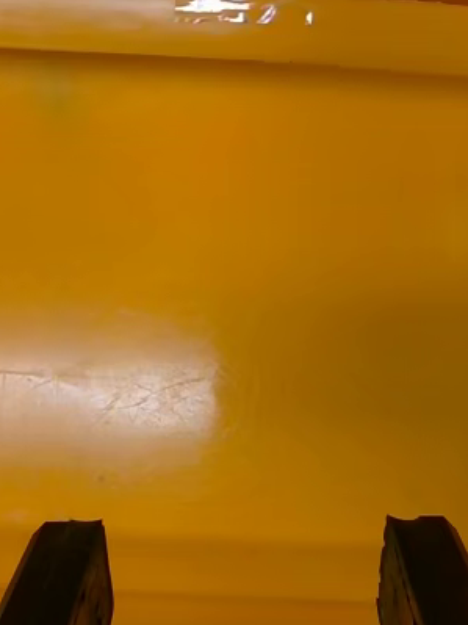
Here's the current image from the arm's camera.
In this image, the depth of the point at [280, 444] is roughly 27.5cm.
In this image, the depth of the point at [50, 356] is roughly 25.5cm.
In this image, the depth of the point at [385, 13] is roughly 13.0cm.
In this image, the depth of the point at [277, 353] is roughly 25.2cm.
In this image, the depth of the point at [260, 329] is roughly 24.6cm.
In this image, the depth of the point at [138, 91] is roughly 20.1cm.
